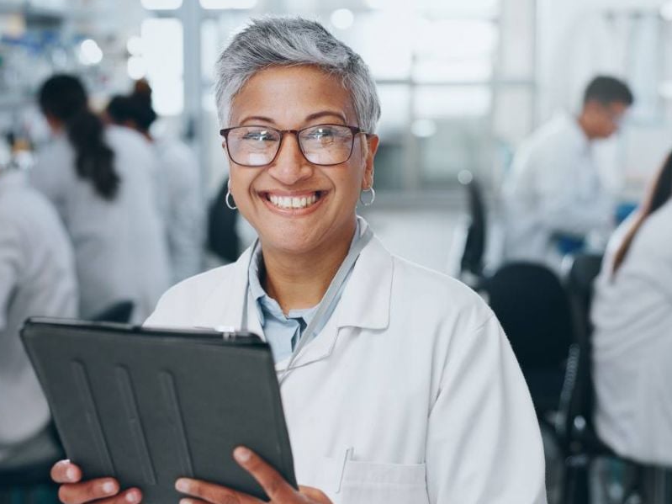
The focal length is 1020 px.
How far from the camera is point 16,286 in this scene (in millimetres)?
2388

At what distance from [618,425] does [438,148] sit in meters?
7.25

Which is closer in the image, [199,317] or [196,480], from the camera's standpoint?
[196,480]

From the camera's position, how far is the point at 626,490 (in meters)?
2.59

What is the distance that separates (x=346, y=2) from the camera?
9331mm

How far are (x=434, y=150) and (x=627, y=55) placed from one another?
253 cm

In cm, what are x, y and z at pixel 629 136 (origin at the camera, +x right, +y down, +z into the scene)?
(211, -83, 738)

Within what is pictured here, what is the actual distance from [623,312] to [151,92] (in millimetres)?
2474

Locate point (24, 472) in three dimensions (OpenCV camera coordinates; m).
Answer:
(-0.70, 0.50, 2.31)

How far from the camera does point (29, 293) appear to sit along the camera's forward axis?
2.40 m

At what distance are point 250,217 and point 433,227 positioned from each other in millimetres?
7383

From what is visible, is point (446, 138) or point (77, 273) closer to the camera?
point (77, 273)

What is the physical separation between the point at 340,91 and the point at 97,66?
15.4 ft

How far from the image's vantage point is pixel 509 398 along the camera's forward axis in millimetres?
1129

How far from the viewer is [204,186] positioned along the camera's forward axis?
6.40 meters

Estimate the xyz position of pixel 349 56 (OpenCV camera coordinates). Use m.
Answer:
(0.01, -0.22, 1.14)

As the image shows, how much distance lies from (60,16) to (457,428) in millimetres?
4906

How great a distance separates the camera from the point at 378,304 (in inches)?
45.9

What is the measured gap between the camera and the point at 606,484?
3321 millimetres

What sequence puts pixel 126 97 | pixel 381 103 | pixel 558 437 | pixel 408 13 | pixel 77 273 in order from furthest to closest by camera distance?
pixel 408 13 > pixel 126 97 > pixel 77 273 > pixel 558 437 > pixel 381 103

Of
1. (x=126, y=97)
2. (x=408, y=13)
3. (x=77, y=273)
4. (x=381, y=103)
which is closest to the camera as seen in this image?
(x=381, y=103)

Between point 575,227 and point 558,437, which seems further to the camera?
point 575,227

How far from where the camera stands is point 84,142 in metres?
3.41
